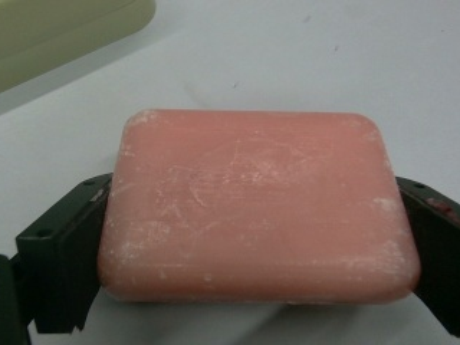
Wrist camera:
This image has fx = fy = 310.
- length of the pink soap bar: 2.6 in
- the pink soap bar physical width: 1.8 in
- camera depth of the pink soap bar: 2.7 in
